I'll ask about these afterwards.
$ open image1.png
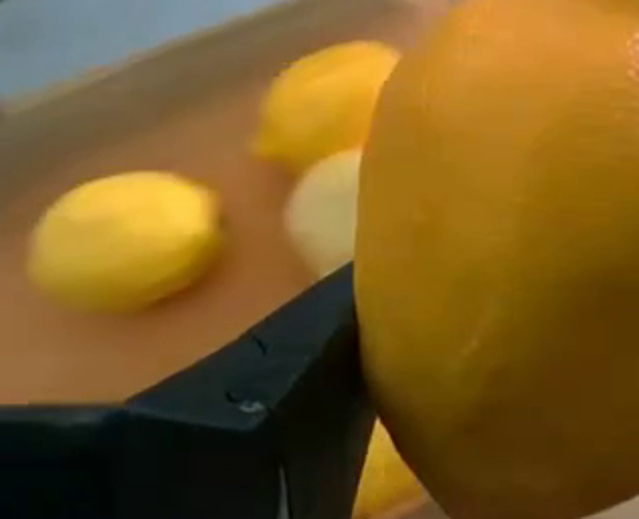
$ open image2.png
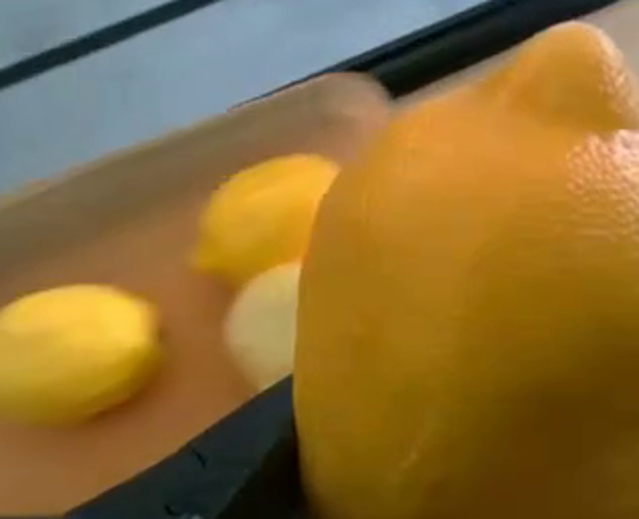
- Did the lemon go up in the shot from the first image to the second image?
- no
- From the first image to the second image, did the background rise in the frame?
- no
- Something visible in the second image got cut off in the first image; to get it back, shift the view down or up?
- up
